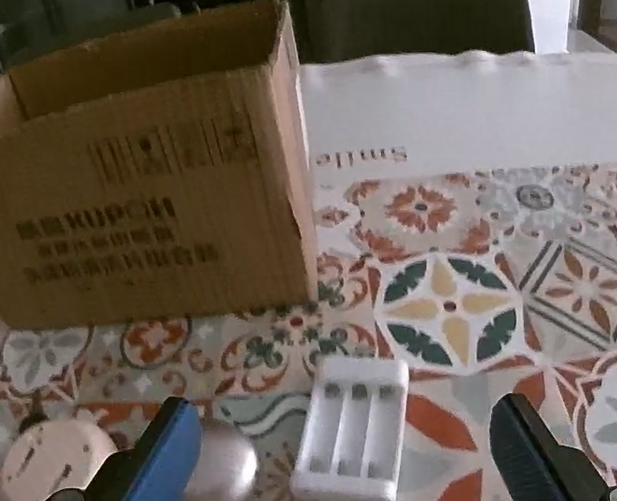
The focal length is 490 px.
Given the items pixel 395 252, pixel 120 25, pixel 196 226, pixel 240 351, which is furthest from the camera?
pixel 120 25

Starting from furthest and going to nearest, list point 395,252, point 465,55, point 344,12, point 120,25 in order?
point 344,12, point 120,25, point 465,55, point 395,252

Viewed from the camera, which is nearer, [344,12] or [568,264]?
[568,264]

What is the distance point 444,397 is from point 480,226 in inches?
5.55

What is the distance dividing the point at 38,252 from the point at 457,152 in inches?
13.06

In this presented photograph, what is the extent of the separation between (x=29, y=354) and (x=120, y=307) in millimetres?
84

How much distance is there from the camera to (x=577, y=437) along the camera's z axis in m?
0.20

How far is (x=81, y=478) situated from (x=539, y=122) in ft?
1.54

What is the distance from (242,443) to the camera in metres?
0.20

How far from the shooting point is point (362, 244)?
1.068 feet

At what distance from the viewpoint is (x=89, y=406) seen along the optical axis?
256mm

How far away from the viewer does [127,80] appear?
0.33 m

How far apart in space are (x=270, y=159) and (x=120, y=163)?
0.07 metres

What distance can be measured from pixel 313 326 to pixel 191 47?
0.21 m

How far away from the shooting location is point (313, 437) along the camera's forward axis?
0.22 meters

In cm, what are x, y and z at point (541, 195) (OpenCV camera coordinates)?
(17.7, -4.4, 34.1)

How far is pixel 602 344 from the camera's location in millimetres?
233

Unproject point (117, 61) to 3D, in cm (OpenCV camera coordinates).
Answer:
(-14.2, -13.9, 31.9)

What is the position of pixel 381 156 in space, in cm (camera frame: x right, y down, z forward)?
(6.2, -8.1, 40.9)

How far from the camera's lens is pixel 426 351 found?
0.829ft

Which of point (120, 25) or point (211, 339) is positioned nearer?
point (211, 339)

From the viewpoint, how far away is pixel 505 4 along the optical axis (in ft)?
2.22

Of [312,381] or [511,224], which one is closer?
[312,381]
